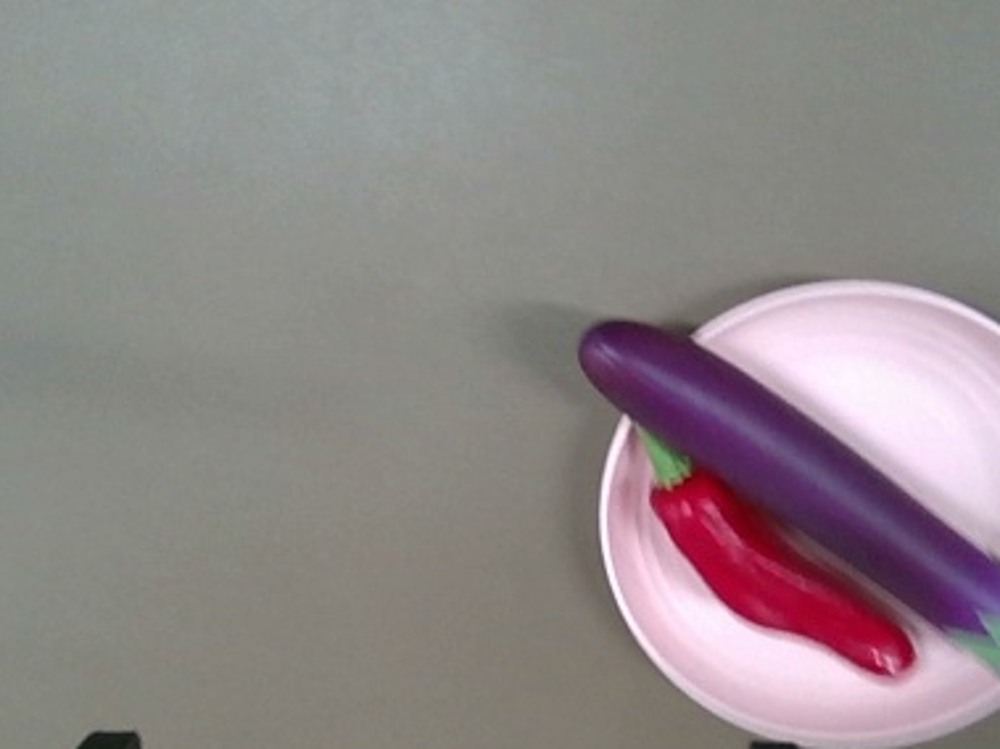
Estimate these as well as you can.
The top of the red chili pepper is 0.048 meters above the table.
